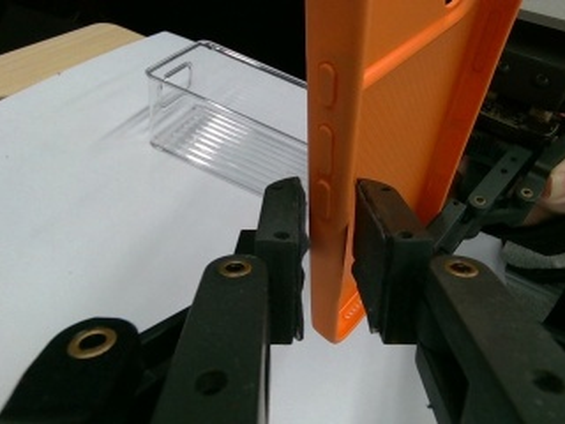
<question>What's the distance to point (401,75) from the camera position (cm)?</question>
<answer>Approximately 10.0 cm.</answer>
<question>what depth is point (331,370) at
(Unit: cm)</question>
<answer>Approximately 25.6 cm.</answer>
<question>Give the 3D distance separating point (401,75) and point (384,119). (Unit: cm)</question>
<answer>Approximately 1.2 cm.</answer>
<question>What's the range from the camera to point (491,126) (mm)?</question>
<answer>Approximately 192 mm.</answer>
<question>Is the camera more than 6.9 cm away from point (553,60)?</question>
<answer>Yes.</answer>
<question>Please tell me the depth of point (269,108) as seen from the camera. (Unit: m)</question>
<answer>Approximately 0.468 m.</answer>
